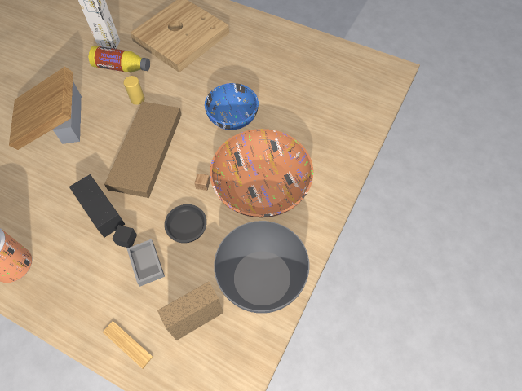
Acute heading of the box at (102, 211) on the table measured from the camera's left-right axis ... 52 deg
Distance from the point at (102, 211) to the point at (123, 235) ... 6.3 centimeters
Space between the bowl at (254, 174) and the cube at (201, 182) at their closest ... 2.0 centimeters
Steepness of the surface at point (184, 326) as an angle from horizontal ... 90 deg
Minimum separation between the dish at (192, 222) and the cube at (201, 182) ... 4.5 centimeters
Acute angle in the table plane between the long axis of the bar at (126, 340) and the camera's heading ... 51 deg
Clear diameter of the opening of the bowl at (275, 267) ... 16.2 centimeters
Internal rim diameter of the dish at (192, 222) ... 7.6 centimeters
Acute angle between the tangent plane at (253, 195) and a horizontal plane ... 0 deg
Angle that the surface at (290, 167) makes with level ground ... 37 deg
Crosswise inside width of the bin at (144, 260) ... 4.1 centimeters
